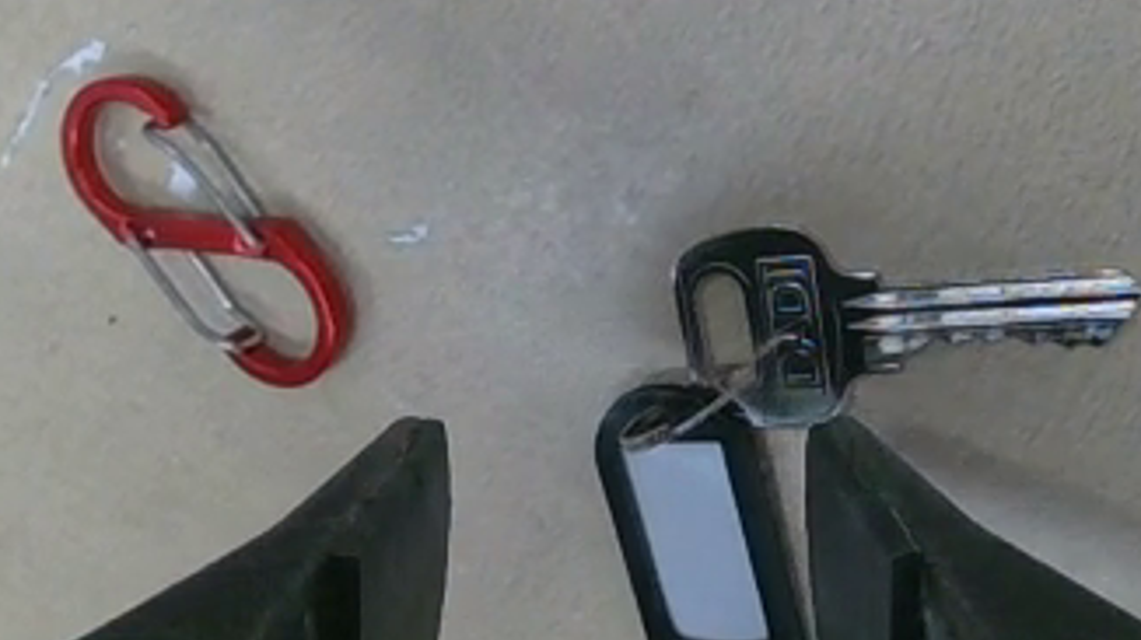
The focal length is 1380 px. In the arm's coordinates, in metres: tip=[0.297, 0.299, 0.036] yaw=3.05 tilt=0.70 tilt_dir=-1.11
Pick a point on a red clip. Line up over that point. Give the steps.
Red clip: pixel (243, 232)
Spot straight below the gripper: (698, 381)
Error right in the image ≈ -0.063 m
Error up in the image ≈ 0.014 m
Image right, in the arm's axes = (cos(yaw), sin(yaw)) = (cos(3.05), sin(3.05)) = (-0.996, 0.091)
Image up, in the arm's axes = (-sin(yaw), cos(yaw)) = (-0.091, -0.996)
Move = error right * image right + error up * image up = -0.063 * (-0.996, 0.091) + 0.014 * (-0.091, -0.996) = (0.061, -0.020) m
New position = tip + move = (0.297, 0.299) + (0.061, -0.020) = (0.358, 0.279) m
Length of the move = sqrt(0.061^2 + (-0.020)^2) = 0.064 m
Lined up already (within 0.02 m)? 0.064 >= 0.02, so no
